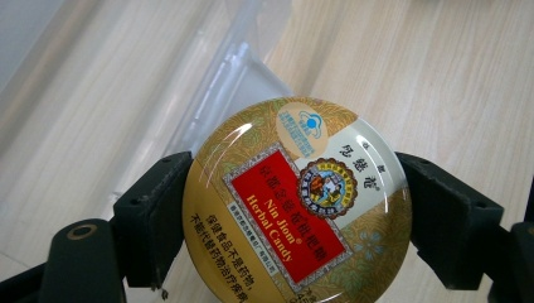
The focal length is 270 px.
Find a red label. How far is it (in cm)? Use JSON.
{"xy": [306, 245], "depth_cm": 7.7}
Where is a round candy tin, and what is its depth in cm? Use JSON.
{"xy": [297, 205], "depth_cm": 7.8}
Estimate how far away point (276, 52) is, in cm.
24.3
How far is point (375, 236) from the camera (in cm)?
7.8
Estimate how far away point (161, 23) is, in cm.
25.2
